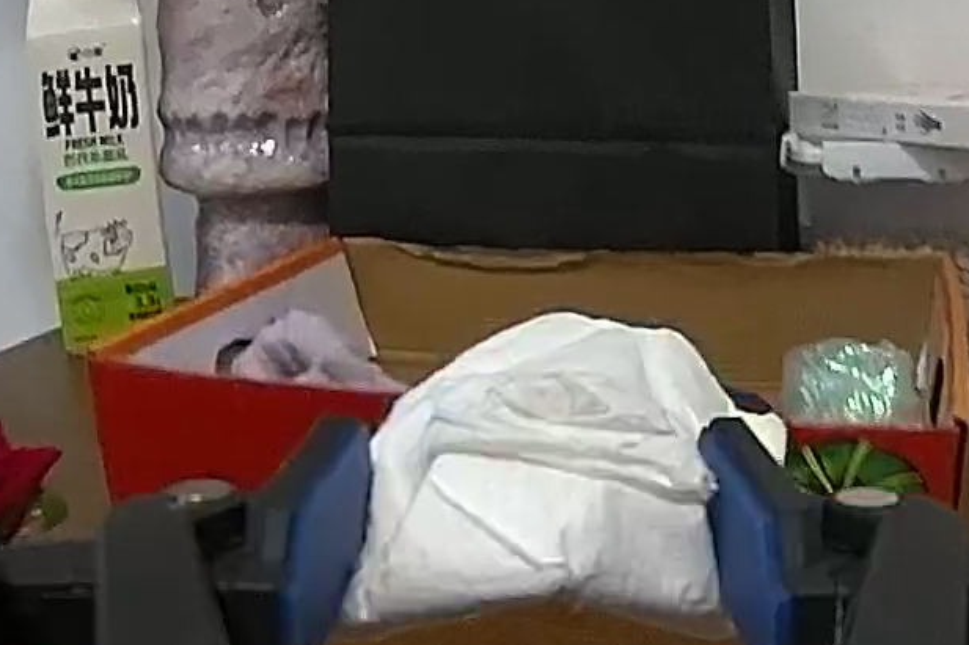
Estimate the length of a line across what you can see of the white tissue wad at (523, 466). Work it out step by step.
True size ≈ 3.6 cm
Endpoints: (374, 470), (704, 463)
Size in pixels = √((704 - 374)² + (470 - 463)²) = 330 px
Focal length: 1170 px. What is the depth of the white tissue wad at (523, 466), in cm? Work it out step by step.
Depth = focal length × true size / size in pixels = 1170 × 3.6 / 330 = 12.8 cm
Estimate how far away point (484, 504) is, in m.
0.119
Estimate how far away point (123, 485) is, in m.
0.432
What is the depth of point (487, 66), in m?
0.611
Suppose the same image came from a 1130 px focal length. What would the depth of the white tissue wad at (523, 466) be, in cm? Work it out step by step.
Depth = focal length × true size / size in pixels = 1130 × 3.6 / 330 = 12.3 cm
